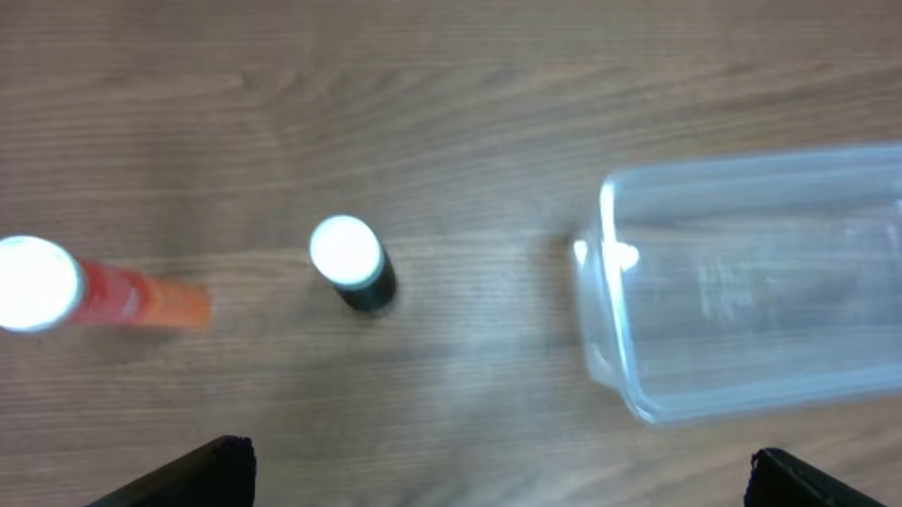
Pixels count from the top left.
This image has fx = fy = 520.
lateral correction for the white cap located at (35, 287) = Left by 0.17 m.
jaw tips to the container located at (792, 273) forward along the approach axis = 0.27 m.
hand lateral shift for the container located at (792, 273) = Right by 0.22 m.
tool tip to the white cap located at (35, 287) along axis = 0.10 m.
